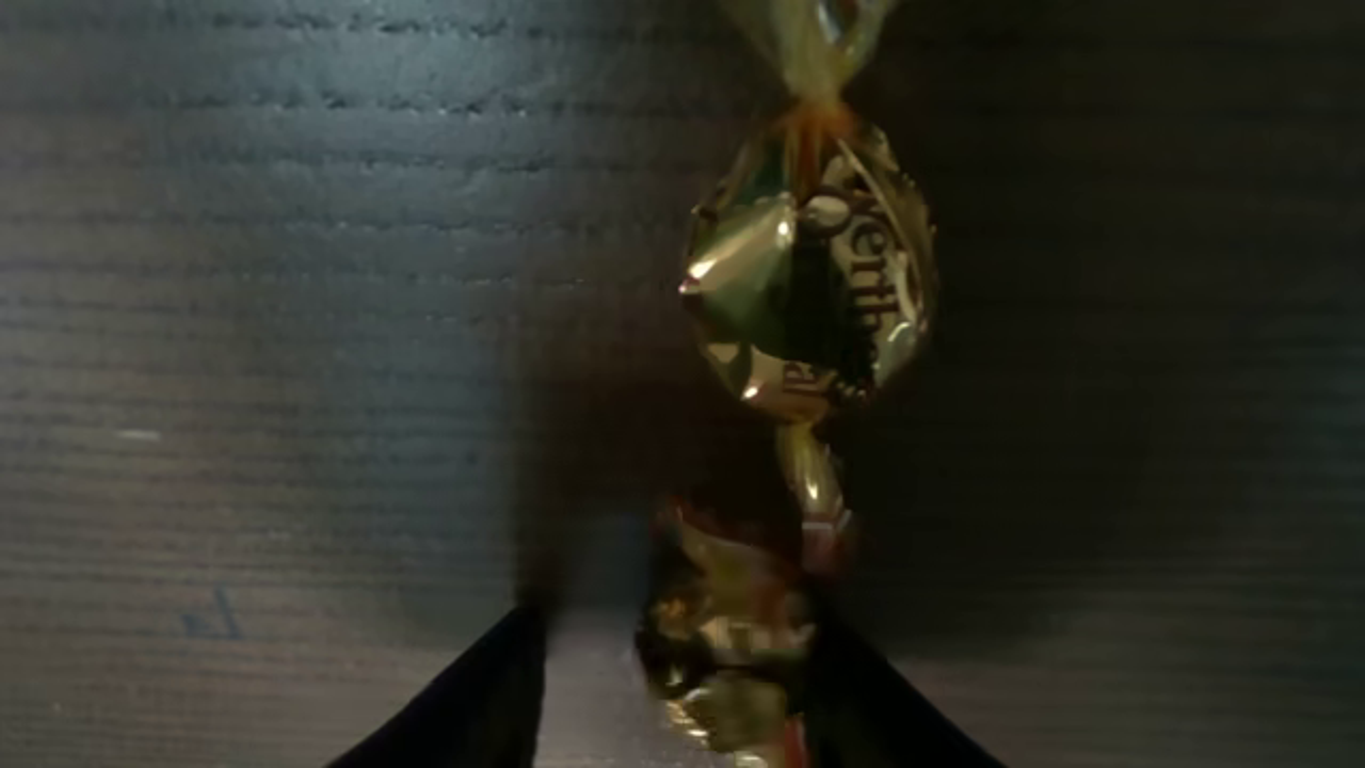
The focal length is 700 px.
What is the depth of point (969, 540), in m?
0.085
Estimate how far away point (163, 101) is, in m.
0.060
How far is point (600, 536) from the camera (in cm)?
8.5
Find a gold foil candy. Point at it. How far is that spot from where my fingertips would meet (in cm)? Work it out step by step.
Where the fingertips would meet: pixel (680, 605), depth ≈ 9.9 cm
Gold foil candy: pixel (807, 284), depth ≈ 5.5 cm
Ahead = object depth − fingertip depth = 5.5 − 9.9 = -4.4 cm
Right of the fingertips ≈ 1.0 cm
Down from the fingertips ≈ -3.9 cm
Straight-line distance = √(ahead² + right² + down²) = √((-4.4)² + 1.0² + (-3.9)²) = 6.0 cm
